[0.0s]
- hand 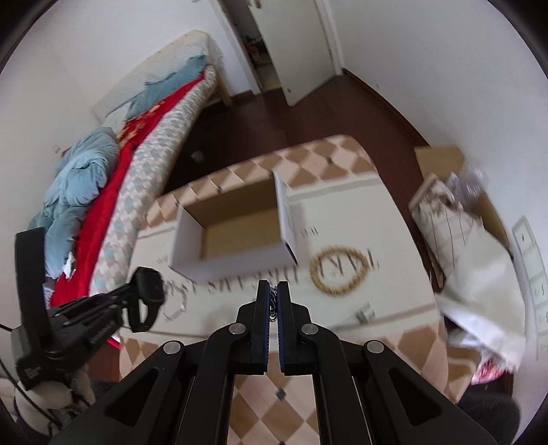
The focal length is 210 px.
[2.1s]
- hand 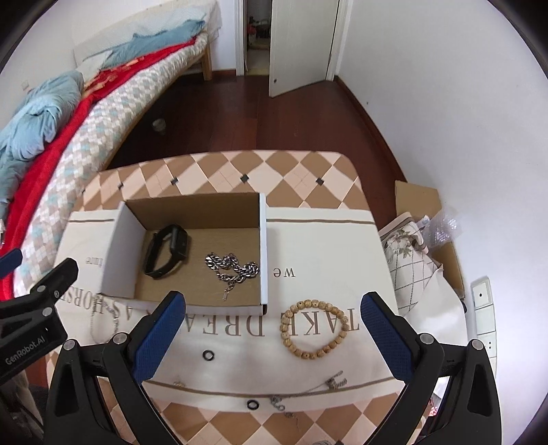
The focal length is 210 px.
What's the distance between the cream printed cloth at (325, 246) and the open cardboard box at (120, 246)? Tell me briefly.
roughly 267mm
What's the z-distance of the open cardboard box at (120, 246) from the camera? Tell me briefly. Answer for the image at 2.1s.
The open cardboard box at (120, 246) sits about 208mm away.
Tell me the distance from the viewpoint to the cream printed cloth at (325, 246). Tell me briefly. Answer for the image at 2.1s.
About 280mm from the camera.
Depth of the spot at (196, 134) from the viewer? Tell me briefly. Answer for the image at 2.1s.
Somewhere near 1112mm.
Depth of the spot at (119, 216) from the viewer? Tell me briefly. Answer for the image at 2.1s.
Its depth is about 207mm.
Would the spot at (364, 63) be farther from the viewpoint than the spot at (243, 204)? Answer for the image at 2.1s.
Yes
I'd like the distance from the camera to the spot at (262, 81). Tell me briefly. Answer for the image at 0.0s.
Around 2073mm.
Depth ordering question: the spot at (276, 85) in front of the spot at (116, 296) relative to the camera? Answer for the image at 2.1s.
No
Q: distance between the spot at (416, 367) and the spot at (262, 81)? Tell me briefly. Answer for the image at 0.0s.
My estimate is 2763mm.
